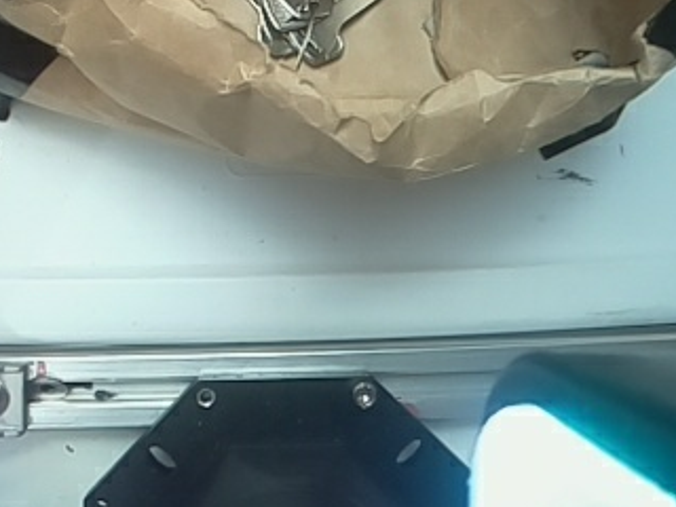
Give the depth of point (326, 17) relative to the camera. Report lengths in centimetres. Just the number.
27.8

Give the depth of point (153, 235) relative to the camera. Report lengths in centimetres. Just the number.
27.2

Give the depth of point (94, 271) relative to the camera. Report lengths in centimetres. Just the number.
26.8

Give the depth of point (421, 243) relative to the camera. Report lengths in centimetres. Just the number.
29.2

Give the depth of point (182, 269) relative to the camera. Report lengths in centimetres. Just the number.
27.5

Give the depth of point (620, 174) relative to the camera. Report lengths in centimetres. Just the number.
30.7

